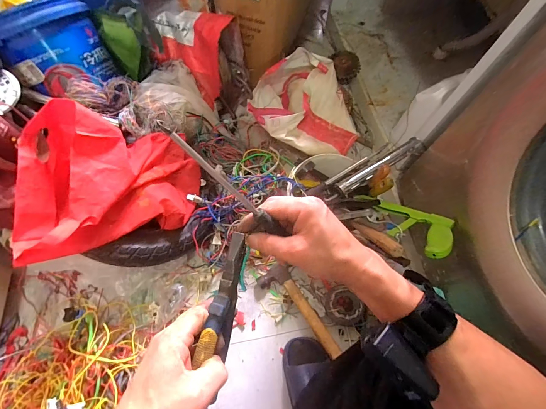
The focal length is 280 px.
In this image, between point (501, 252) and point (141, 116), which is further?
point (141, 116)

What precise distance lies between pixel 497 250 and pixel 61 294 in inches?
36.88

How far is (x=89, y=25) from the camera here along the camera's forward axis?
74.2 centimetres

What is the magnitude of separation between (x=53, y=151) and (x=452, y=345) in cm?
69.3

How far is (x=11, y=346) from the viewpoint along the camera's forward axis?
26.21 inches

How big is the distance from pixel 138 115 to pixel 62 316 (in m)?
0.54

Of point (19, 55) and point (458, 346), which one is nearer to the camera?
point (458, 346)

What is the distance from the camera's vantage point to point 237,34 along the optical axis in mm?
820

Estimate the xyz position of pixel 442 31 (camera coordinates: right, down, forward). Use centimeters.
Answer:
(67.9, -69.6, 112.5)

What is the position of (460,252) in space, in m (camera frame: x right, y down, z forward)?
(0.368, 0.094, 0.551)

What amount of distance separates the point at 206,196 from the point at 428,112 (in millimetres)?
613

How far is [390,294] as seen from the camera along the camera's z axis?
10.42 inches

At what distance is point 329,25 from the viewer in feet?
3.83

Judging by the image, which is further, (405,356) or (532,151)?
(532,151)

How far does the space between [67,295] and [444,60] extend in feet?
4.57

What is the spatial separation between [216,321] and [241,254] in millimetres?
74

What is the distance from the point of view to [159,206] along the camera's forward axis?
60.3 centimetres

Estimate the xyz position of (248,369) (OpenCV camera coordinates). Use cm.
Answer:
(-5.8, 40.1, 67.9)

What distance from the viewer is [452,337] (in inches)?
10.00

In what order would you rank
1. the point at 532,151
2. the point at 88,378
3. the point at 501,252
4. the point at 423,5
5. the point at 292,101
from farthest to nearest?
the point at 423,5 > the point at 292,101 > the point at 88,378 > the point at 501,252 > the point at 532,151

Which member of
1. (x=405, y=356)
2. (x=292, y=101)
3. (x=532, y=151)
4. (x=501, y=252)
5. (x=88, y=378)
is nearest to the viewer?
(x=405, y=356)

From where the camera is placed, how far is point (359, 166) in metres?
0.74

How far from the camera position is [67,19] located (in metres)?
0.70
